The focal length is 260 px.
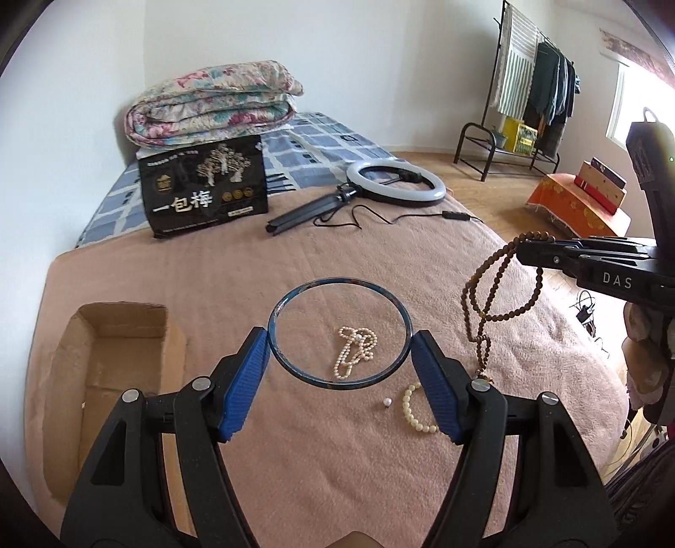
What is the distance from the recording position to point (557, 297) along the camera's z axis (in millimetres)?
374

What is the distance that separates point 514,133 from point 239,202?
7.134 feet

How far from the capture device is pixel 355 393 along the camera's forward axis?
25.0 centimetres

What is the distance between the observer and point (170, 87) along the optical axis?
0.64m

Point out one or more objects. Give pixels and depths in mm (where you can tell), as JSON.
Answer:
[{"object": "clothes rack", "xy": [485, 145], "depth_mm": 1553}, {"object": "open cardboard box", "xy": [121, 341], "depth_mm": 242}, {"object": "loose pearl", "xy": [385, 403], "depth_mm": 240}, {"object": "folded quilt", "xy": [211, 106], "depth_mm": 787}, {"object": "black snack bag", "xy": [205, 194], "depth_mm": 408}, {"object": "blue bangle", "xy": [295, 295]}]

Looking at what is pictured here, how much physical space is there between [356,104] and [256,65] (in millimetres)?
879

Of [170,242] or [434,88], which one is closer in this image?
[170,242]

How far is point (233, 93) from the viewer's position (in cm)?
78.8

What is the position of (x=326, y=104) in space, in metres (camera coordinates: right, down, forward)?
(-0.071, -1.007, 1.403)

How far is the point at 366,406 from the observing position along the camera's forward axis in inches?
9.45

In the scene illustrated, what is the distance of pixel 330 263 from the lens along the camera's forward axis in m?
0.40

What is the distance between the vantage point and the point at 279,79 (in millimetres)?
797

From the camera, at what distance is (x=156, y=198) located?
1.180ft

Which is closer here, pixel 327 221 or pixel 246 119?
pixel 327 221

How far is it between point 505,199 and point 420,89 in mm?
1000

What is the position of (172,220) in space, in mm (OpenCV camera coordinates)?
(-293, -80, 388)

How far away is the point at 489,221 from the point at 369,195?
982mm

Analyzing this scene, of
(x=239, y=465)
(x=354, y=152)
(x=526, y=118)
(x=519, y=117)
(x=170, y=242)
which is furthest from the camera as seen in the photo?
(x=526, y=118)
